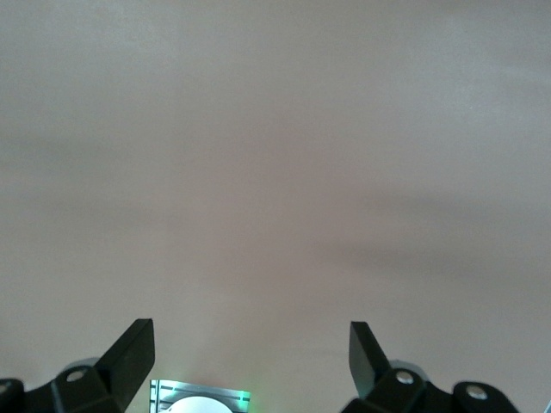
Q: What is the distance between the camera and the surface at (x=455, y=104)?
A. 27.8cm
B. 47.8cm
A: B. 47.8cm
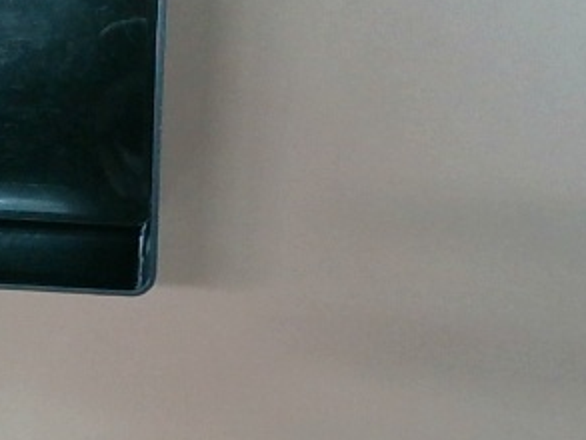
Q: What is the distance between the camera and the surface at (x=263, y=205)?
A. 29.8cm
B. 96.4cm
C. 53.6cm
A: C. 53.6cm
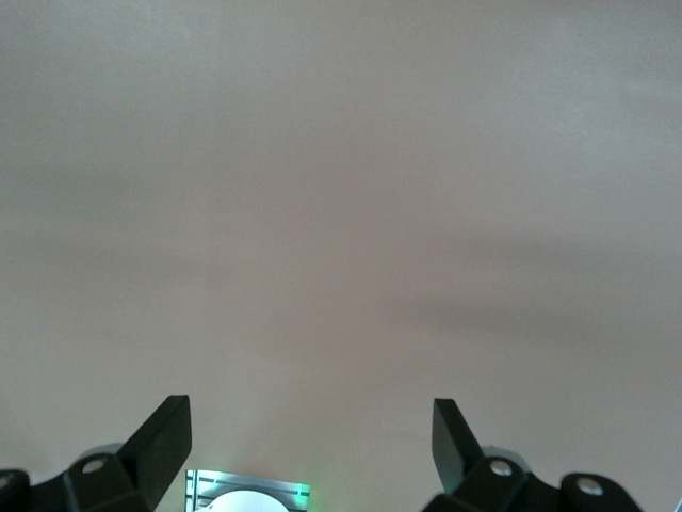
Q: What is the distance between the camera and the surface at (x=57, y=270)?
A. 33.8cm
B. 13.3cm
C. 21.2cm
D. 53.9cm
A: D. 53.9cm
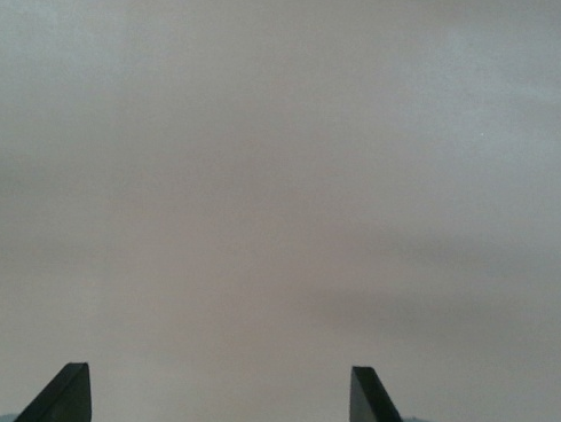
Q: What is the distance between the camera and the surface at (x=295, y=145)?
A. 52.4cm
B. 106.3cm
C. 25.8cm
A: A. 52.4cm
